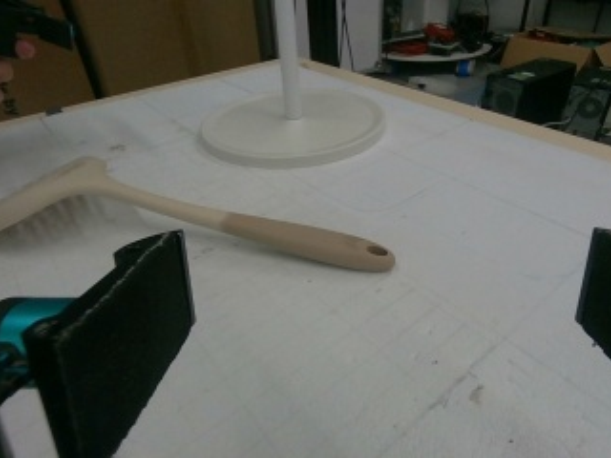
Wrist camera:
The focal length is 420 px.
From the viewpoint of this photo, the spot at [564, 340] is 8.4 in away.
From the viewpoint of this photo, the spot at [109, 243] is 12.7 in away.
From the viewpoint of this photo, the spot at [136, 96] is 24.3 in away.
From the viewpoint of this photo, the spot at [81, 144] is 19.2 in away.
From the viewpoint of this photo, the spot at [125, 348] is 2.9 in away.
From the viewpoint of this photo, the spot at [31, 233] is 13.5 in away.
